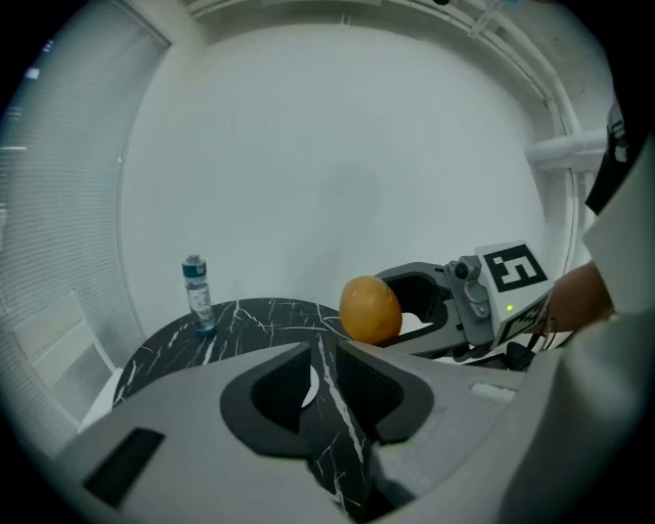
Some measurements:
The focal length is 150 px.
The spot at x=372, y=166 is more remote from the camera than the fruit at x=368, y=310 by 0.51 m.
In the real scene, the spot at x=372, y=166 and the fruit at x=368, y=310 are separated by 0.74 m, point to point.
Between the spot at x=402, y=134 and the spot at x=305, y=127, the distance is 0.49 m.
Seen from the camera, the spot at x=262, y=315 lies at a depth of 0.57 m.
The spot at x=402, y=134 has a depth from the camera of 0.60 m.
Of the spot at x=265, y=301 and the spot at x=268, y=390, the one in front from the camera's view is the spot at x=268, y=390.
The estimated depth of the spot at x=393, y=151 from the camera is 0.63 m.
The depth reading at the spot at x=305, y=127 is 0.61 m.
